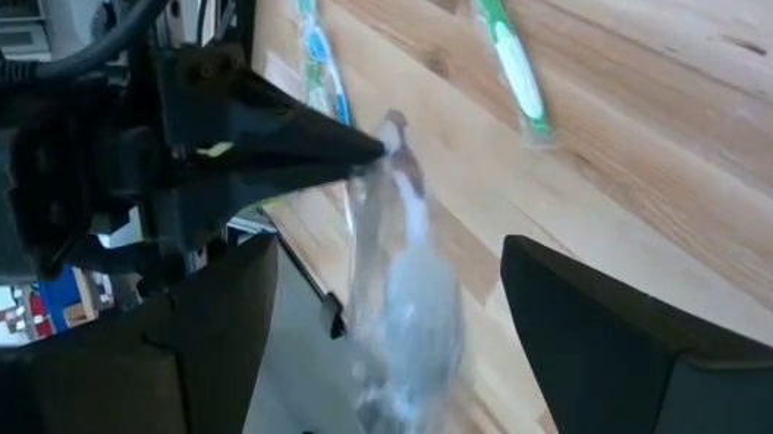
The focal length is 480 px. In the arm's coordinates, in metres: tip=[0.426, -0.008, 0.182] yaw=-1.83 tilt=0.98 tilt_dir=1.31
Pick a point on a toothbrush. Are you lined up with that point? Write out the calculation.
Toothbrush: pixel (509, 47)
Spot straight below the gripper: (729, 131)
Offset right in the picture ≈ -0.115 m
Offset up in the picture ≈ 0.027 m
Picture right, in the arm's axes = (cos(yaw), sin(yaw)) = (cos(-1.83), sin(-1.83)) = (-0.256, -0.967)
Picture up, in the arm's axes = (-sin(yaw), cos(yaw)) = (0.967, -0.256)
Move = offset right * picture right + offset up * picture up = -0.115 * (-0.256, -0.967) + 0.027 * (0.967, -0.256) = (0.056, 0.104) m
Target = tip + move = (0.426, -0.008) + (0.056, 0.104) = (0.482, 0.096) m
Distance to move = sqrt(0.056^2 + 0.104^2) = 0.118 m
Lined up (within 0.02 m)? 0.118 >= 0.02, so no
